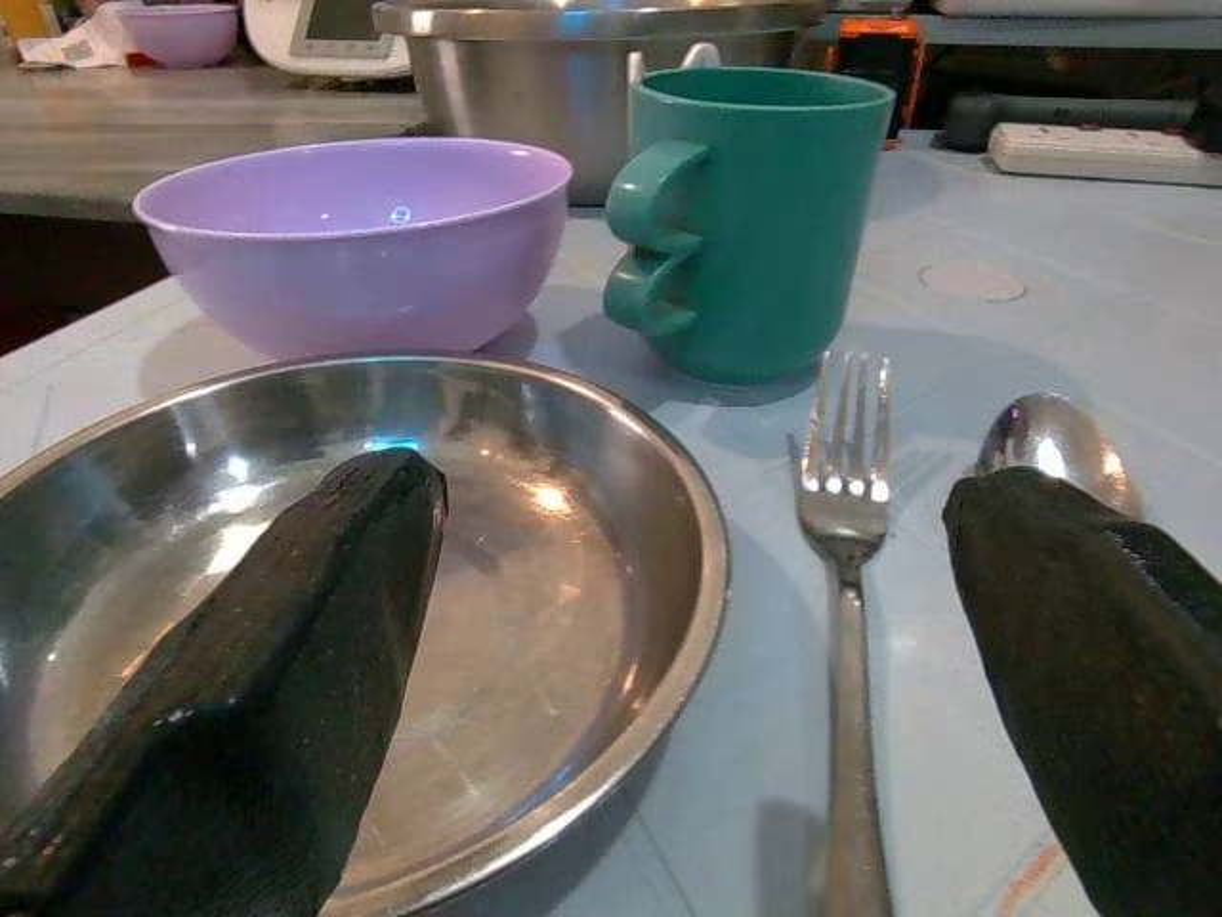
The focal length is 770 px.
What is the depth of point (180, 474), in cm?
19.3
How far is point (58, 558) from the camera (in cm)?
16.9
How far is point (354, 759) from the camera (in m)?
0.073
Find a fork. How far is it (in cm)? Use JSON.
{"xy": [842, 491], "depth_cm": 20.5}
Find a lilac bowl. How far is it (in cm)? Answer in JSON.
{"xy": [413, 243], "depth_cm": 20.7}
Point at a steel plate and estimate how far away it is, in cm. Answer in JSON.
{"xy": [575, 612], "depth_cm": 17.1}
